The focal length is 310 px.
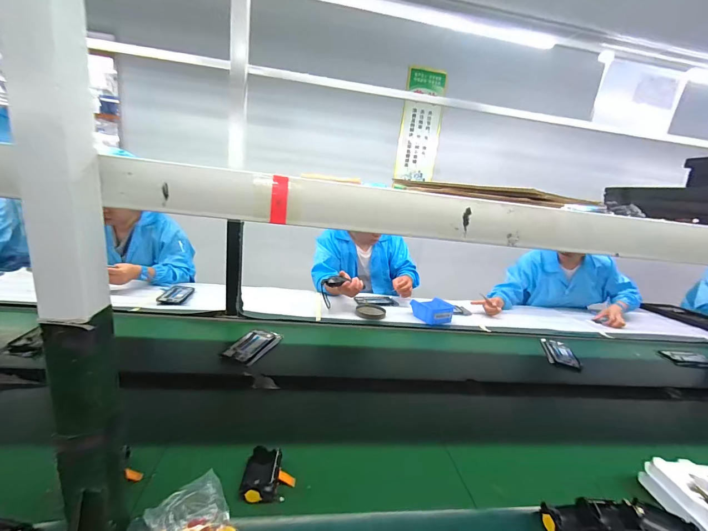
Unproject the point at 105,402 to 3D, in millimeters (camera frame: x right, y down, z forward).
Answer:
(-255, 141, 322)

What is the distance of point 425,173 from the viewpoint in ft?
8.28

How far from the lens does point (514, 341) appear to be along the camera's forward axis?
3.646ft

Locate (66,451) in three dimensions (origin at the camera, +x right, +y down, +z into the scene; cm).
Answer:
(-29.2, 19.0, 32.0)

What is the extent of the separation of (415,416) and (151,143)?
8.444ft

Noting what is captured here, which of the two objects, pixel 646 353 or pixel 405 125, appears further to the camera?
pixel 405 125

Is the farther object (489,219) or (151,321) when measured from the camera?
(151,321)

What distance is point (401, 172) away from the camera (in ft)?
8.08

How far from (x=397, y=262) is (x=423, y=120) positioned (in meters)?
1.40

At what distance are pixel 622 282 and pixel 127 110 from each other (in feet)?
9.96

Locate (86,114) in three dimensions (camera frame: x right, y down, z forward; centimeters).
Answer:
(-23.2, -13.1, 27.2)

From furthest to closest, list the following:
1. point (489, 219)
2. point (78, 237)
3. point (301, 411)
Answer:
point (301, 411)
point (489, 219)
point (78, 237)

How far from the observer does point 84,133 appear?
272mm

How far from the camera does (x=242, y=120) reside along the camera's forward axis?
0.88 m

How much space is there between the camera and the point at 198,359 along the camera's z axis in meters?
0.87

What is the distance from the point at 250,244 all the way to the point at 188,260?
1068mm

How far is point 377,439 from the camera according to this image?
2.480 ft

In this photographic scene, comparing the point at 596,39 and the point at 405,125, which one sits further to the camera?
the point at 405,125

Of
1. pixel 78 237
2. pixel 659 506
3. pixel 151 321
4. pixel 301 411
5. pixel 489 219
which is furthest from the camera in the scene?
pixel 151 321

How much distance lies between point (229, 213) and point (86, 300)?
15.0 cm

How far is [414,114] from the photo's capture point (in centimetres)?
232.8

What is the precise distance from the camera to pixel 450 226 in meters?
0.36

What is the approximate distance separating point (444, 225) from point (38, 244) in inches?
15.05
